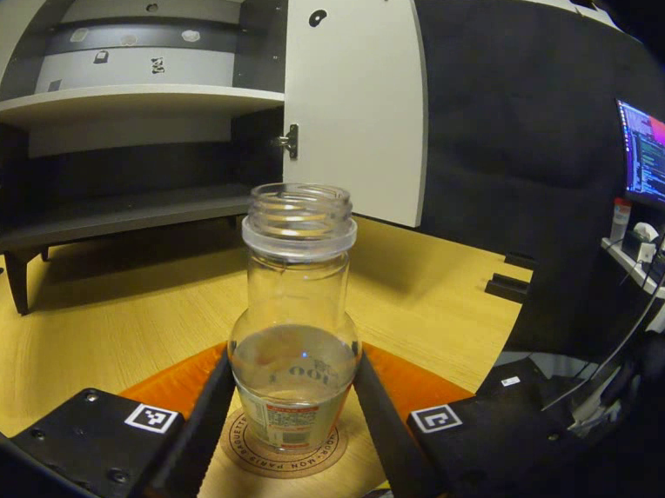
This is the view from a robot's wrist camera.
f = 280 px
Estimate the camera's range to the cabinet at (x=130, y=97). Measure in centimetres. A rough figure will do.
about 24 cm

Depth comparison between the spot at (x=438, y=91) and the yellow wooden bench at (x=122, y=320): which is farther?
the spot at (x=438, y=91)

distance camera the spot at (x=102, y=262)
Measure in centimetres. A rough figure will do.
about 40 cm

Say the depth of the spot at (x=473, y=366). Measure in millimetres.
about 260 mm

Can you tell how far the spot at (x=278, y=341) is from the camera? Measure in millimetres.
about 102 mm

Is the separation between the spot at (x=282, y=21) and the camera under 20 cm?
no

